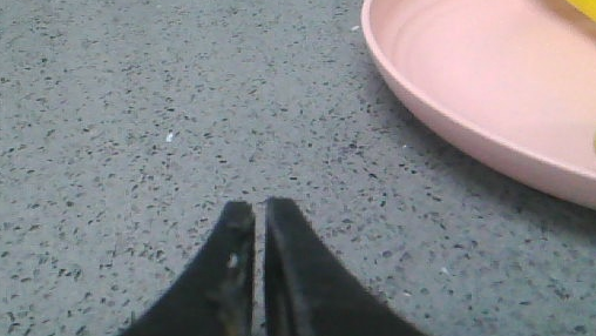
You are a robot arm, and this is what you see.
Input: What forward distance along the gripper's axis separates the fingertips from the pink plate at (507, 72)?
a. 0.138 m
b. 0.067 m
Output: a
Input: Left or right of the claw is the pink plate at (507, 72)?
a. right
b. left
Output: a
